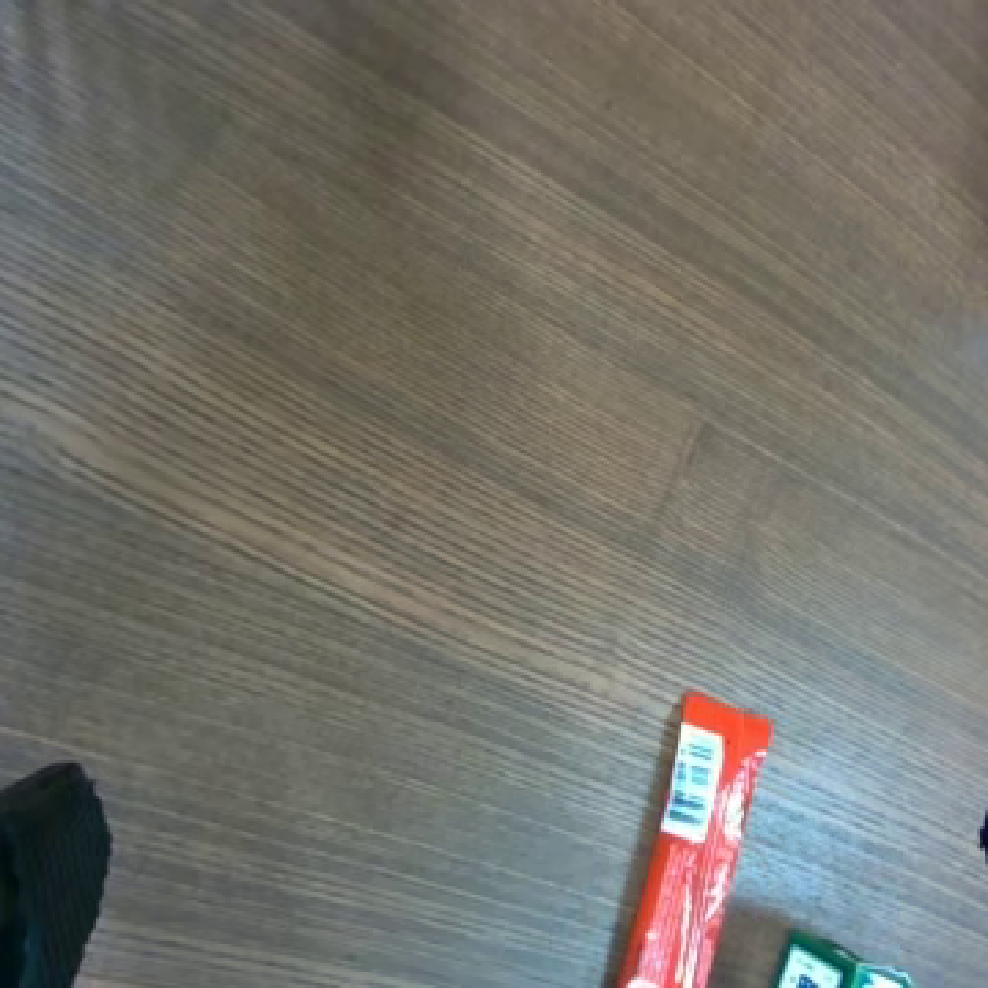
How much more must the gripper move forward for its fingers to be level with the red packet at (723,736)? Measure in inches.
Only counting the approach direction, the red packet at (723,736) is forward of the fingertip plane by 5.9 inches.
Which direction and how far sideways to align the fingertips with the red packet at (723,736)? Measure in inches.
Relative to the jaws, the side-to-side position of the red packet at (723,736) is 2.2 inches right.
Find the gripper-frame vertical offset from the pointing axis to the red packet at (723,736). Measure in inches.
The gripper's vertical error to the red packet at (723,736), expressed in its own frame, is 4.8 inches down.
